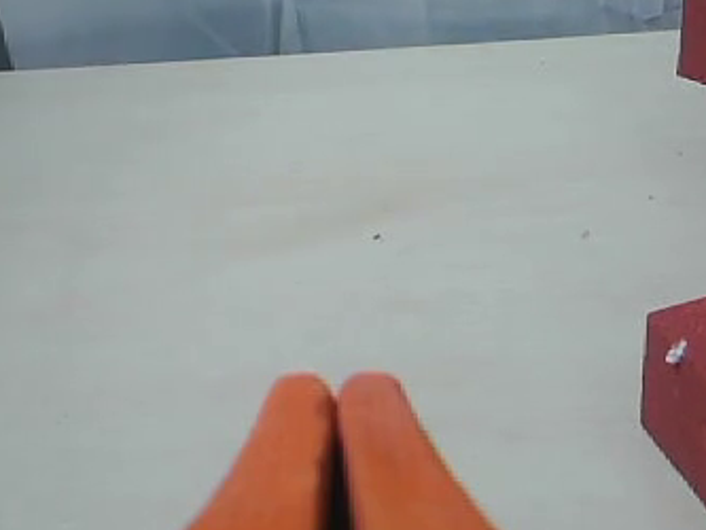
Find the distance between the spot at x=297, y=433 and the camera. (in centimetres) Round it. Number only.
10

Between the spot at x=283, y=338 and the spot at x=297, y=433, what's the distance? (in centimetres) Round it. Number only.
35

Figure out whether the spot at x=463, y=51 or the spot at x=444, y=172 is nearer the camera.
spot at x=444, y=172

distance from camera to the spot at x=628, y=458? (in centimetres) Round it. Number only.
38

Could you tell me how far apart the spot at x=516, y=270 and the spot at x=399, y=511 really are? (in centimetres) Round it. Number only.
39

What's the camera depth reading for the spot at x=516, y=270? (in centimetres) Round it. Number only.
47

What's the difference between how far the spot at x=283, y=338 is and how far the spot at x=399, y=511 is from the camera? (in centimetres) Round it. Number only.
36

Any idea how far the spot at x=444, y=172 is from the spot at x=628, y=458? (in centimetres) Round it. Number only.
22

